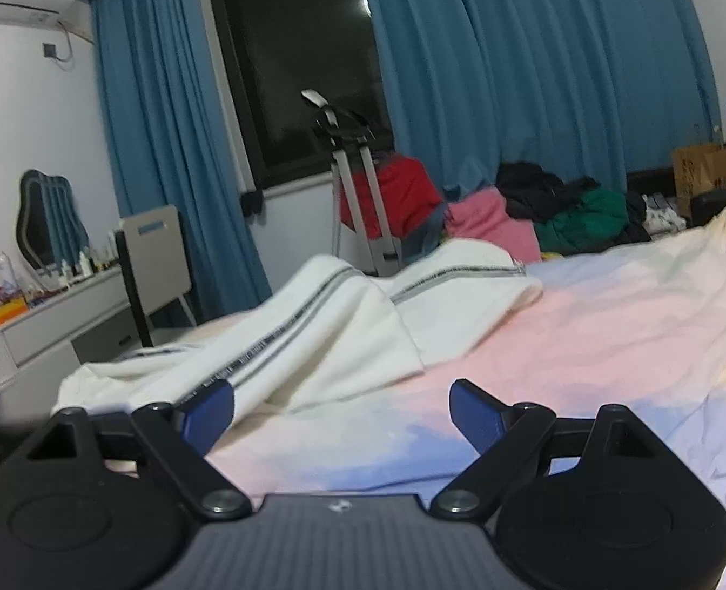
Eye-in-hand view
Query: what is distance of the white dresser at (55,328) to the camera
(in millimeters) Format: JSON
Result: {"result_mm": 1072}
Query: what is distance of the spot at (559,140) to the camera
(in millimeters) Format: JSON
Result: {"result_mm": 1485}
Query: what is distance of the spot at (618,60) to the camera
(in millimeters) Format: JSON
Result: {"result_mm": 1255}
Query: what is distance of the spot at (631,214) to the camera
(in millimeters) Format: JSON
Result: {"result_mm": 1081}
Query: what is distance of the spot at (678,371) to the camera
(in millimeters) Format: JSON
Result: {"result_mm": 335}
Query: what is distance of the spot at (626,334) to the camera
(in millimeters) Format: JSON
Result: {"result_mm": 429}
